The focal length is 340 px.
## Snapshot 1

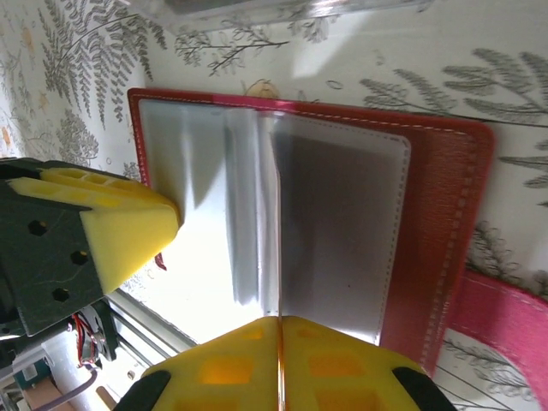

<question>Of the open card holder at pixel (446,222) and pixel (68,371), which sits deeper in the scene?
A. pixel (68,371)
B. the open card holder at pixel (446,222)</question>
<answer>A</answer>
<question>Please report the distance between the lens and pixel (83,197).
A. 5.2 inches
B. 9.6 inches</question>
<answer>A</answer>
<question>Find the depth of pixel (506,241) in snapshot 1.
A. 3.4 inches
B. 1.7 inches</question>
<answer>A</answer>
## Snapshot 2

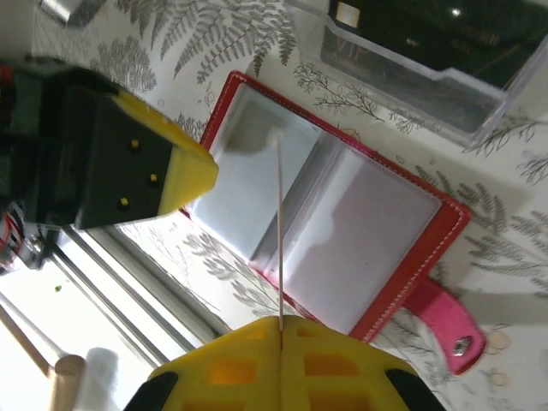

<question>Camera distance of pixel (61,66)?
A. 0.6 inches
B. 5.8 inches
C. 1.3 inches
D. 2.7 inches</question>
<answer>B</answer>
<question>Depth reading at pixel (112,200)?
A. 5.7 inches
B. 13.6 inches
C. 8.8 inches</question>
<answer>A</answer>
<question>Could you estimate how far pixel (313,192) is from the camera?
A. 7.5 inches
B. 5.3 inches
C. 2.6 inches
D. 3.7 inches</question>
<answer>A</answer>
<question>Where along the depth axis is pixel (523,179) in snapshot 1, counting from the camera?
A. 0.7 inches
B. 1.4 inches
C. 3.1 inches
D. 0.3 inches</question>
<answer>C</answer>
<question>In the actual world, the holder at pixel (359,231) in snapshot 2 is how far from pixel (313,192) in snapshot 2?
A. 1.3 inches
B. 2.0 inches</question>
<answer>A</answer>
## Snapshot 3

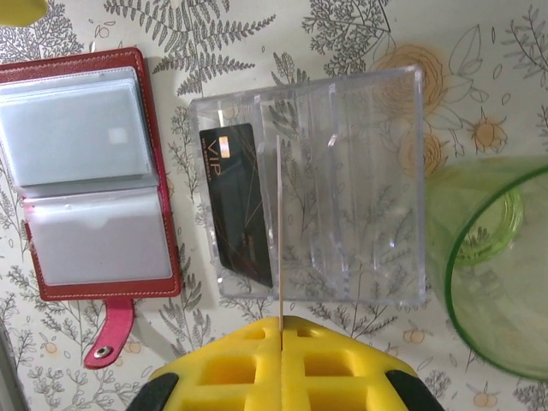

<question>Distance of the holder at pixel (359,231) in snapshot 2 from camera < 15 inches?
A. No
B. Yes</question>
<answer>B</answer>
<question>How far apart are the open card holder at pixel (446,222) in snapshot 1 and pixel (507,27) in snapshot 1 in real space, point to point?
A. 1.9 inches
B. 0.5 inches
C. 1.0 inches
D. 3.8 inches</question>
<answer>A</answer>
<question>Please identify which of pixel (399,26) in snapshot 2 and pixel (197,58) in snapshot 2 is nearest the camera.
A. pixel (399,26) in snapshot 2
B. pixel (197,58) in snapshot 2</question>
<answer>A</answer>
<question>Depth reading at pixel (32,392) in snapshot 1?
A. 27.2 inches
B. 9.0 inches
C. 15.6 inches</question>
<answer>A</answer>
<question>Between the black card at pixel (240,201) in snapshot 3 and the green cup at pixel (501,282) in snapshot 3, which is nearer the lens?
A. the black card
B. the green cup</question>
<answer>A</answer>
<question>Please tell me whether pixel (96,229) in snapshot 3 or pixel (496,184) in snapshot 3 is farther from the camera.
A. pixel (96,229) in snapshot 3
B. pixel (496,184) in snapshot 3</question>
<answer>A</answer>
